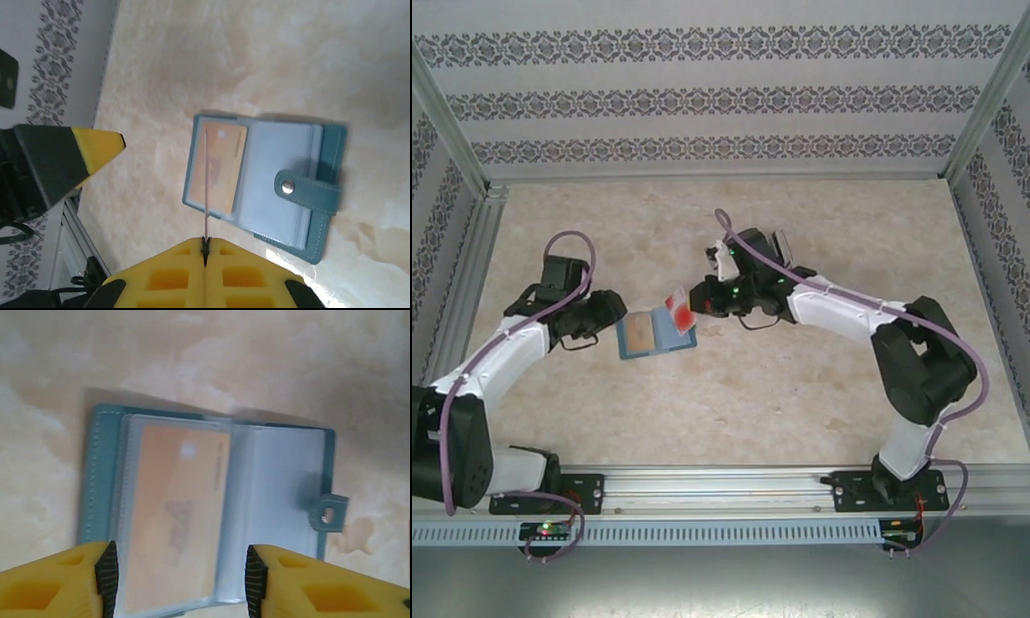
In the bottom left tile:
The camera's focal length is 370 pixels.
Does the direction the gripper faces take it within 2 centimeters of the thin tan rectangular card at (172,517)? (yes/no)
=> No
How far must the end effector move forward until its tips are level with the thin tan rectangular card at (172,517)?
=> Approximately 7.1 centimeters
